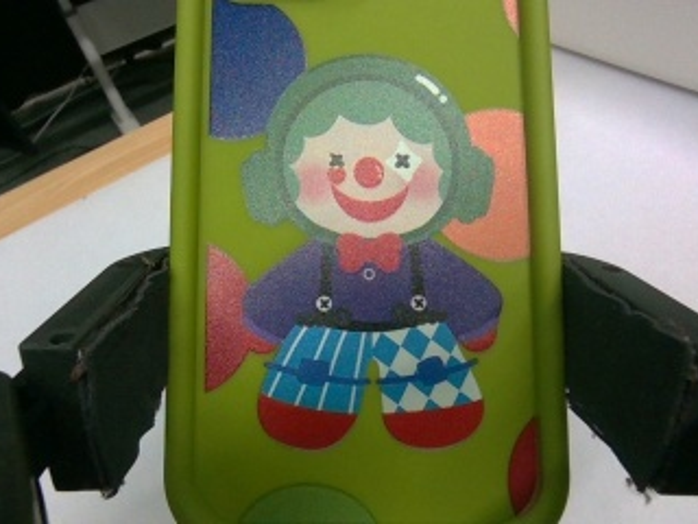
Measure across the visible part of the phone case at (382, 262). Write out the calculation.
True size: about 6.7 cm
Edge pixels: (173, 262), (559, 262)
Size in pixels = 559 - 173 = 386 px
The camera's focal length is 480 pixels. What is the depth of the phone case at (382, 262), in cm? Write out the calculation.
Depth = focal length * true size / size in pixels = 480 * 6.7 / 386 = 8.3 cm
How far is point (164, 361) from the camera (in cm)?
8.4
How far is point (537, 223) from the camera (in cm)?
8.2
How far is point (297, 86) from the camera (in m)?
0.085
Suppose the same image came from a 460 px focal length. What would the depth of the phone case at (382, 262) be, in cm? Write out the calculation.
Depth = focal length * true size / size in pixels = 460 * 6.7 / 386 = 8.0 cm
